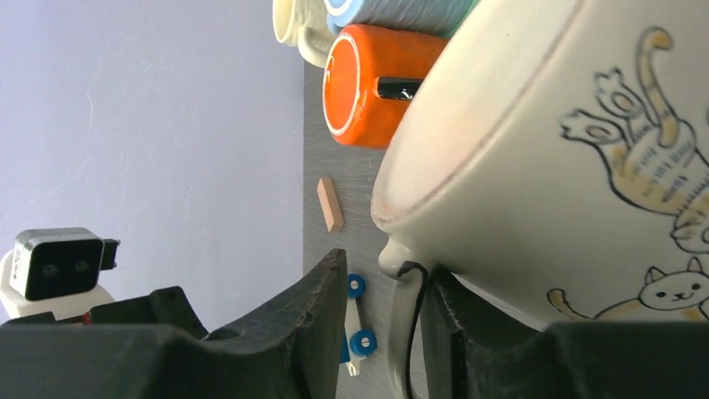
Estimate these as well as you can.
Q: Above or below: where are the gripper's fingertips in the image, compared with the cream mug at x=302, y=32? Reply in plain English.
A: In the image, the gripper's fingertips are below the cream mug at x=302, y=32.
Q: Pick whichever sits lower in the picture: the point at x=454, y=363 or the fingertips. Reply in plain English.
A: The point at x=454, y=363 is lower in the picture.
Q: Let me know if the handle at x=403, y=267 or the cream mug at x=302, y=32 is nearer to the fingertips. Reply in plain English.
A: That would be the handle.
